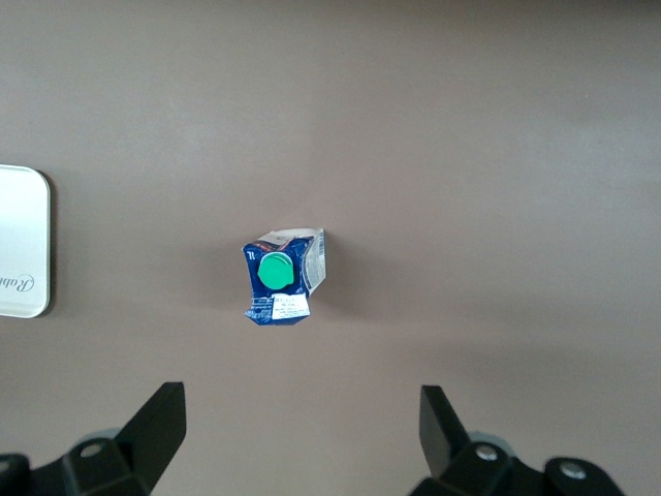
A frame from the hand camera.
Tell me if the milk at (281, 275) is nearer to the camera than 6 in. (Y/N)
N
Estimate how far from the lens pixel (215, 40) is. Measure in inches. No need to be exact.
Looking through the camera, pixel (215, 40) is about 21 in away.
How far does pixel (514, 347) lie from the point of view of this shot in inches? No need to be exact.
From where the picture was taken, pixel (514, 347) is about 22 in away.
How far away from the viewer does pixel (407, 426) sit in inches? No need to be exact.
Pixel (407, 426) has a depth from the camera of 23 in.
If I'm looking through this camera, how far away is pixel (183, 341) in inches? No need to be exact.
Measured from the camera, pixel (183, 341) is 23 in away.
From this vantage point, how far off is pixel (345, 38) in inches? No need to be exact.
Along the camera's viewing axis, pixel (345, 38) is 21 in out.
